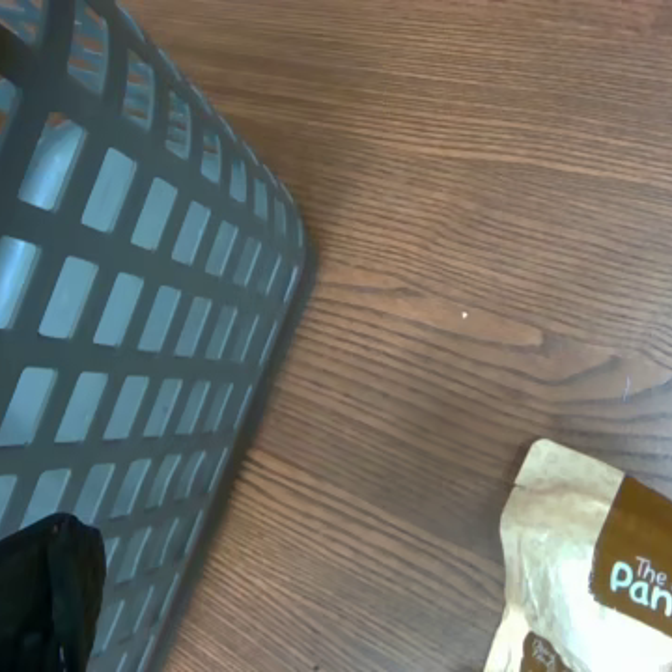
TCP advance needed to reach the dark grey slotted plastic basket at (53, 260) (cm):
9.7
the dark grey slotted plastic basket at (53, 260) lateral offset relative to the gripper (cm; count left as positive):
9.6
